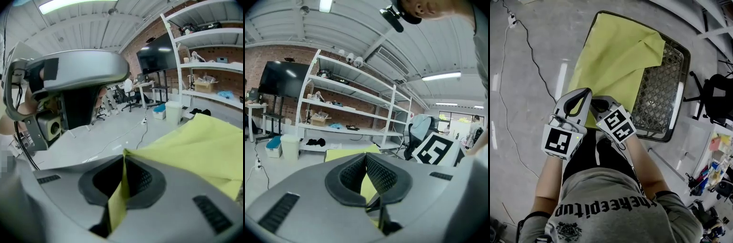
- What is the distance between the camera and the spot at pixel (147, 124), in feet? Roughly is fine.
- approx. 5 feet
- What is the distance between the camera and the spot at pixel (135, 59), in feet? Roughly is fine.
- approx. 7 feet
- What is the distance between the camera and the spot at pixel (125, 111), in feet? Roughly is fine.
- approx. 8 feet
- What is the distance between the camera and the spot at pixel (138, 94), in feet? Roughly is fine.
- approx. 7 feet
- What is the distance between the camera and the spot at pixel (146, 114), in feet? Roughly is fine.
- approx. 6 feet
